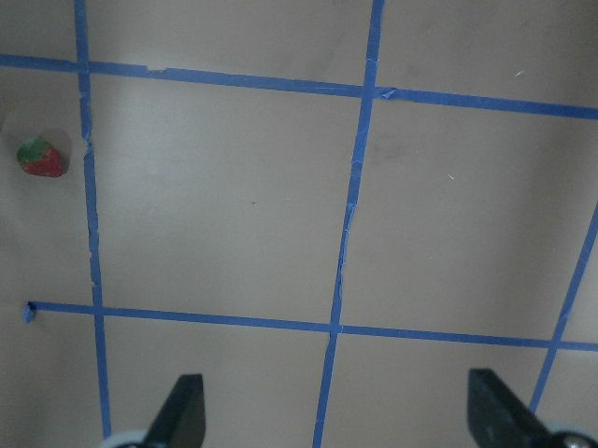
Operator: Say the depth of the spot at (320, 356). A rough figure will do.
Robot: 18 inches.
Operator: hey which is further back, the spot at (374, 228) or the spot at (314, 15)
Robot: The spot at (374, 228).
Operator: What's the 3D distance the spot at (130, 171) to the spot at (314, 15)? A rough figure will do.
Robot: 8 inches.
